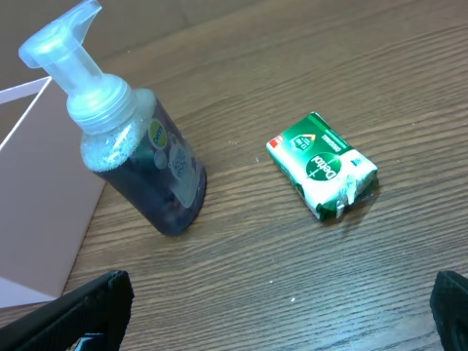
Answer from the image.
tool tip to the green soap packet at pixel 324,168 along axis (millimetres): 151
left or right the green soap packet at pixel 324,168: right
